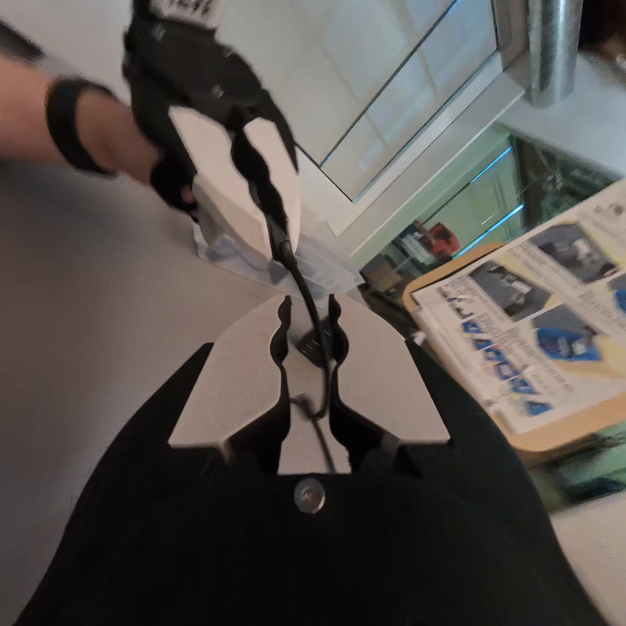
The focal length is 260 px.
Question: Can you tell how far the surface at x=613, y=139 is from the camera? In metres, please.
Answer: approximately 2.19 metres

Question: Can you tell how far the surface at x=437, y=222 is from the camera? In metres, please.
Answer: approximately 4.32 metres

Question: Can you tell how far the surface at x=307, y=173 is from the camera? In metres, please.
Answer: approximately 2.96 metres

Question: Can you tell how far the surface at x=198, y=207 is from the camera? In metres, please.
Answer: approximately 0.17 metres

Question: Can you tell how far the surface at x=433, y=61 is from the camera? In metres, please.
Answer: approximately 2.61 metres

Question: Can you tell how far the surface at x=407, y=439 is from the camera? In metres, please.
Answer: approximately 0.06 metres

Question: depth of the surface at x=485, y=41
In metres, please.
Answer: approximately 2.63 metres

